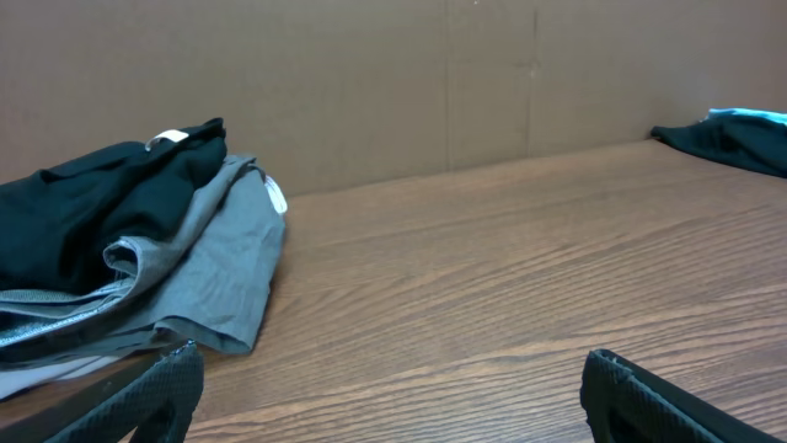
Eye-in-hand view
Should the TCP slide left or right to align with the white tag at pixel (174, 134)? Left
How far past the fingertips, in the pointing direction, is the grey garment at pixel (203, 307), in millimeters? About 176 mm
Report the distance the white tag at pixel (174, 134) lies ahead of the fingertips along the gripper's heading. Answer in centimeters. About 30.2 cm
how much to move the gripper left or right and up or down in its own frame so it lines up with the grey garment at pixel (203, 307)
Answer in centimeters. Left 14.7 cm, down 12.1 cm
